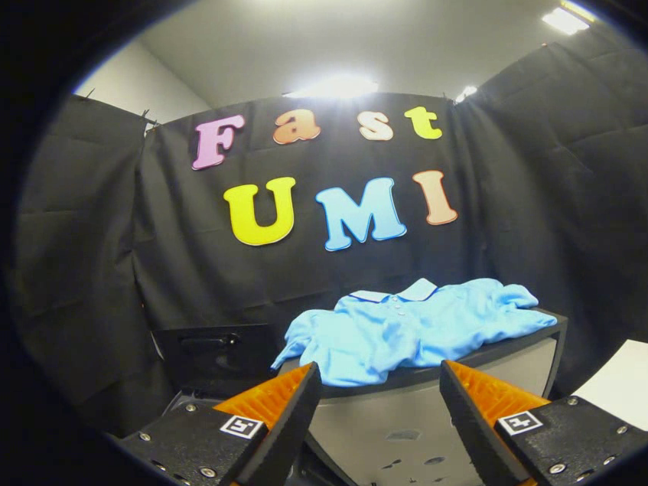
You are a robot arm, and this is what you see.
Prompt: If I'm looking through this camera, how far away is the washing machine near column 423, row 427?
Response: Maybe 203 mm.

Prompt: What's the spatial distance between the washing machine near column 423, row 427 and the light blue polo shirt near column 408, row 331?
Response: It's about 148 mm.

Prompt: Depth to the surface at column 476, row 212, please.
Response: 1044 mm or so.

